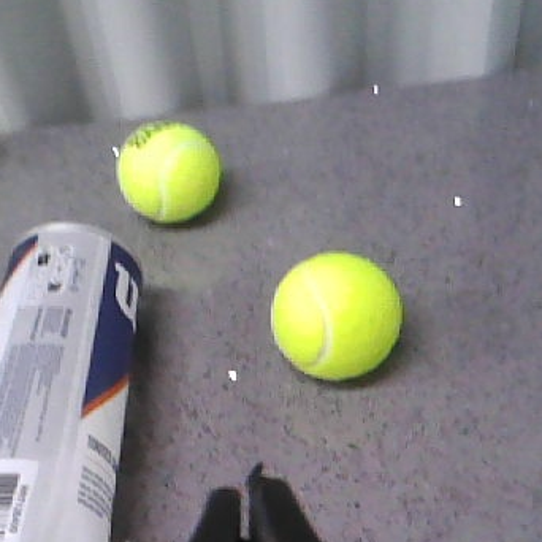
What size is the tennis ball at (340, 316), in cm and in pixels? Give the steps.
Actual size ≈ 6.6 cm
Edge pixels: (271, 316), (401, 316)
Size in pixels = 401 - 271 = 130 px
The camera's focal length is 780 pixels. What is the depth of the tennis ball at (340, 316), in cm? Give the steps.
Distance from the camera = focal length · actual size / size in pixels = 780 · 6.6 / 130 = 39.6 cm
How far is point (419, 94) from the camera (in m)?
0.626
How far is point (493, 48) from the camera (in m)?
0.633
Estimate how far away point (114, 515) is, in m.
0.375
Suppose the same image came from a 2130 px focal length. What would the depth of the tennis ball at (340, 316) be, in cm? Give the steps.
Distance from the camera = focal length · actual size / size in pixels = 2130 · 6.6 / 130 = 108.1 cm
